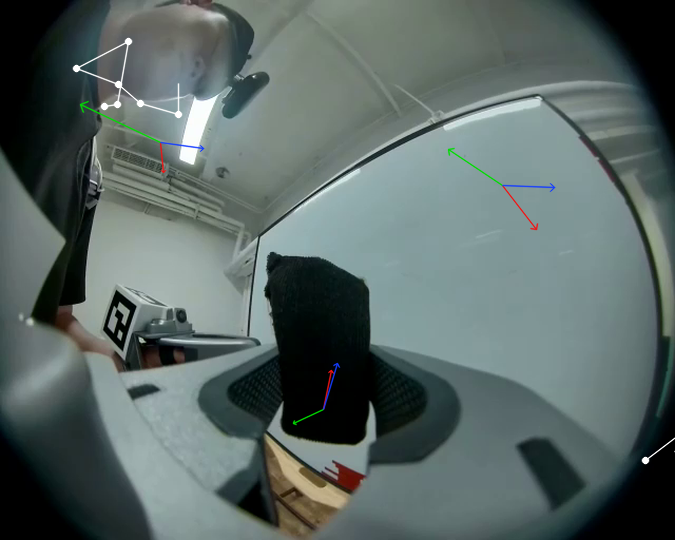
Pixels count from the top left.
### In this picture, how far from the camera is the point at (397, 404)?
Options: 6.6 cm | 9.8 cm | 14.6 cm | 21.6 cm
6.6 cm

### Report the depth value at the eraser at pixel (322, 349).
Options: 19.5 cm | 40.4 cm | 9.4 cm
9.4 cm

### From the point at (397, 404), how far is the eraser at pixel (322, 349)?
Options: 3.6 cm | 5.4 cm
5.4 cm

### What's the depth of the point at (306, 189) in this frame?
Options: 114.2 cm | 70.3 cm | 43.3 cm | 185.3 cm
185.3 cm

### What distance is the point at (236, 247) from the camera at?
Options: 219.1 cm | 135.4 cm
219.1 cm

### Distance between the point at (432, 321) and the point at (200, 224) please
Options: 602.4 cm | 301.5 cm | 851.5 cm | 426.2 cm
301.5 cm

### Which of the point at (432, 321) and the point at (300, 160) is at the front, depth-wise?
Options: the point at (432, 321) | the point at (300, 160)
the point at (432, 321)

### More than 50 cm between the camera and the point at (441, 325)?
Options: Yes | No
No

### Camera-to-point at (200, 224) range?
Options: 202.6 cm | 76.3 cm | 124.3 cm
202.6 cm

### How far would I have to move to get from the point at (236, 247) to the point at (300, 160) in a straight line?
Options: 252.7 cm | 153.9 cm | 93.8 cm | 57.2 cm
153.9 cm

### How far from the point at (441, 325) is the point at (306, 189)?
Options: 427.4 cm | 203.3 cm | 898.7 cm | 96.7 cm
203.3 cm

